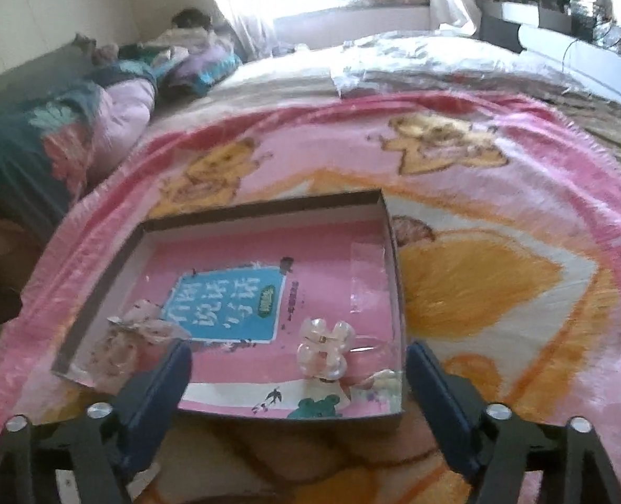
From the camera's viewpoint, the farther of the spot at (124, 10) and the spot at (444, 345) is the spot at (124, 10).
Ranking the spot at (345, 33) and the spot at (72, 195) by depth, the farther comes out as the spot at (345, 33).
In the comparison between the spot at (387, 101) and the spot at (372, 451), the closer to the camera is the spot at (372, 451).
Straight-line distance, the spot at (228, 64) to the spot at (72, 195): 44.6 inches.
